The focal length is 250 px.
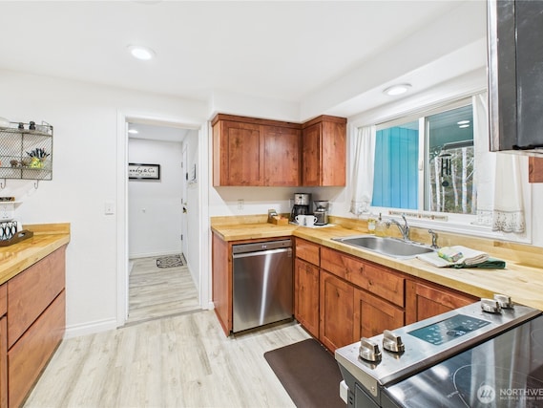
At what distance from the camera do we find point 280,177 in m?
2.86

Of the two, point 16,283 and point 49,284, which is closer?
point 16,283

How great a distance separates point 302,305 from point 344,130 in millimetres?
1909

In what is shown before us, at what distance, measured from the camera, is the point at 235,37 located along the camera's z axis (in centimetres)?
166

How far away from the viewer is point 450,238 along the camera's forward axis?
6.20 feet

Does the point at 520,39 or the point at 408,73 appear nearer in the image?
the point at 520,39

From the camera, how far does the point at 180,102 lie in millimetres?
2623

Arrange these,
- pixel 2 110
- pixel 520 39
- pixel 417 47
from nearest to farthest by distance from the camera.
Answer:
pixel 520 39, pixel 417 47, pixel 2 110

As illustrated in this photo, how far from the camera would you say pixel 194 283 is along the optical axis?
3449 millimetres

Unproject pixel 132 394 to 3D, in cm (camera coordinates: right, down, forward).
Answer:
(-92, 125, 159)

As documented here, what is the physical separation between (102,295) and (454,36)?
336 cm

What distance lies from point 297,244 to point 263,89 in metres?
1.57

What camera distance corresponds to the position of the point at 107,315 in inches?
91.9

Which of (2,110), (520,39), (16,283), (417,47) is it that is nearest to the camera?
(520,39)

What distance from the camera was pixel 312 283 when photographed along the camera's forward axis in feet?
7.33

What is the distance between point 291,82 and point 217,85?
0.71m

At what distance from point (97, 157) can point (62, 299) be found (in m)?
1.30

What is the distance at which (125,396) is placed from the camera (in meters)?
1.57

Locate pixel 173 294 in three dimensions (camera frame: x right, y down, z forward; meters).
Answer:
(-1.26, 1.15, 3.10)

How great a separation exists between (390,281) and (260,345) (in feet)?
4.20

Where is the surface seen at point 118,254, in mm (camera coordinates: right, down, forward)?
(-1515, 499, 2383)

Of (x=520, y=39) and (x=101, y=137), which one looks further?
(x=101, y=137)

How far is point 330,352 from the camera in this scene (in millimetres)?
2071
